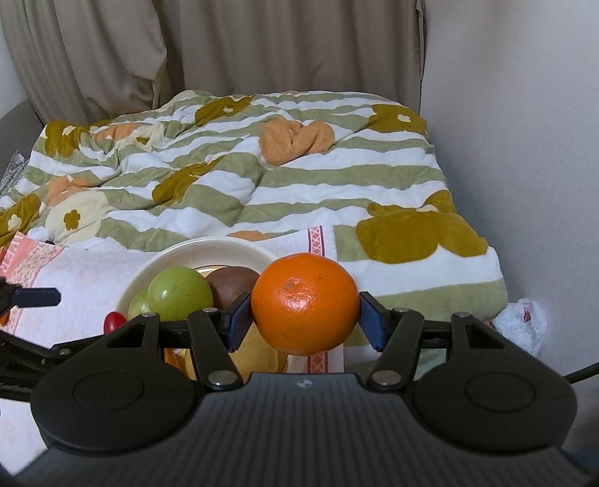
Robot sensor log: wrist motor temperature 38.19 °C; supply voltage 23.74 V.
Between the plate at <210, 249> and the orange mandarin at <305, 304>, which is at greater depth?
plate

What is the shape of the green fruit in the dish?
Roughly round

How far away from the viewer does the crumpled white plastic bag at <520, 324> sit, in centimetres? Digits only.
45.1

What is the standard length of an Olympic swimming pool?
A standard Olympic swimming pool is 50 metres long.

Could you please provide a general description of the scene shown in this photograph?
A black robotic gripper is in the foreground with an orange citrus fruit between its fingers, above a light-coloured dish containing other fruit. Behind it is a bed with a striped, patterned cover in green, white, mustard and orange. Closed curtains hang at the back, and a plain pale wall is on the right.

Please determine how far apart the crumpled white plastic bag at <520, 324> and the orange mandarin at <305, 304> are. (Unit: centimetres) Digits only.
60.9

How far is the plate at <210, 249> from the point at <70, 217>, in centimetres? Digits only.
69.2

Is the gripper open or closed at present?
The gripper is partly open, with its fingers closed around a fruit.

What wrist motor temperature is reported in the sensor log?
38.19 °C

